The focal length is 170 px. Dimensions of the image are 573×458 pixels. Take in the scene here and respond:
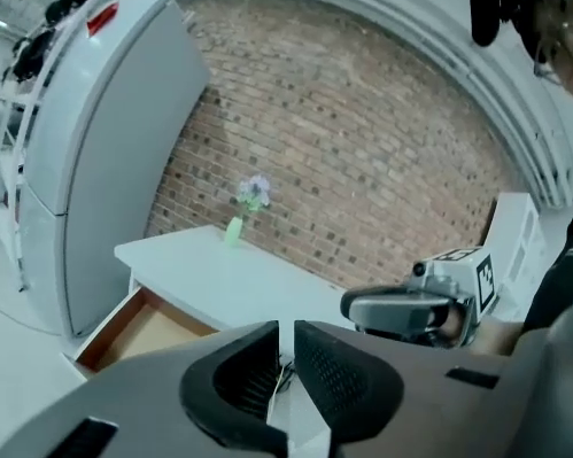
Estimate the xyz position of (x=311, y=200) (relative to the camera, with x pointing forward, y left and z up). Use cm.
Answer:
(96.6, -14.2, 16.3)

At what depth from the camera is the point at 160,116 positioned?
0.640 metres

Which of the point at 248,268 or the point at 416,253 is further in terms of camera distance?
the point at 416,253

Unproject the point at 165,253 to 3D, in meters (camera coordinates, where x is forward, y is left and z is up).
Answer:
(0.462, 0.367, -0.070)

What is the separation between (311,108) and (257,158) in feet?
1.425

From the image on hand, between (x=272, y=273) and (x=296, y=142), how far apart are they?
715 millimetres

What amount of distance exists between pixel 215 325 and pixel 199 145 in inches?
38.45

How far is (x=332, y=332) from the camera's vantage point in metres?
0.077

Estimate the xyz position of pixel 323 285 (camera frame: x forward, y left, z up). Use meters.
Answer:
(0.915, -0.204, -0.310)

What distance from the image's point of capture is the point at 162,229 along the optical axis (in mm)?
980

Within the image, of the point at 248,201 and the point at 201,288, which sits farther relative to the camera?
the point at 248,201

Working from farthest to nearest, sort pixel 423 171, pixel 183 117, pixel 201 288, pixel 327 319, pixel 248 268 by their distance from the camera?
1. pixel 423 171
2. pixel 183 117
3. pixel 248 268
4. pixel 327 319
5. pixel 201 288

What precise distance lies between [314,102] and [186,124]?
77.6 centimetres

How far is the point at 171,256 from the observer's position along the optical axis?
1.521ft

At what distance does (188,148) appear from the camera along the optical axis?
0.921 meters

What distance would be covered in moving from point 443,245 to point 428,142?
28.40 inches

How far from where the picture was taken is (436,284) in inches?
5.89

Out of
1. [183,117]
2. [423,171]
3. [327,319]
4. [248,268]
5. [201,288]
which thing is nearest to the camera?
[201,288]

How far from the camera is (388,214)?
0.975m

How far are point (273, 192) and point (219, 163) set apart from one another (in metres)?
0.357

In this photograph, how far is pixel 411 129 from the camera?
0.906 m

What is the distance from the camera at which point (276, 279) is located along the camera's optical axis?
0.703 m
